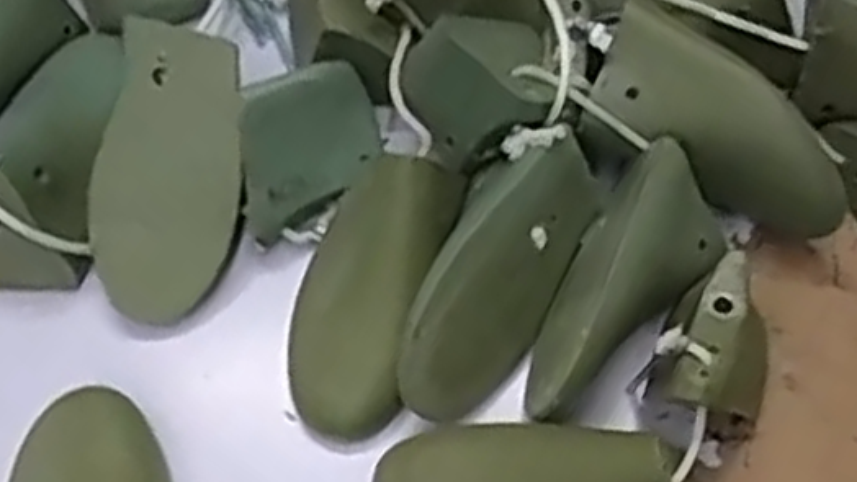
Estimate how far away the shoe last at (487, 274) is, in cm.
63.4
